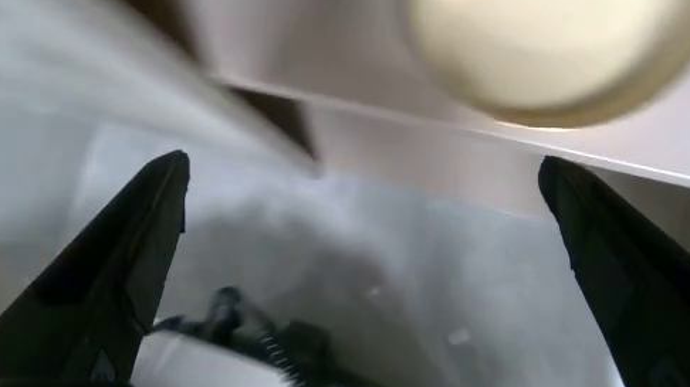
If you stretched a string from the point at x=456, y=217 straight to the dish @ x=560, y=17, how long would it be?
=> My estimate is 42.1 centimetres.
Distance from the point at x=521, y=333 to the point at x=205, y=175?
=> I get 50.4 centimetres.
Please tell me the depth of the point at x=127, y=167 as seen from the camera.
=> The camera is 74.7 centimetres from the point at x=127, y=167.
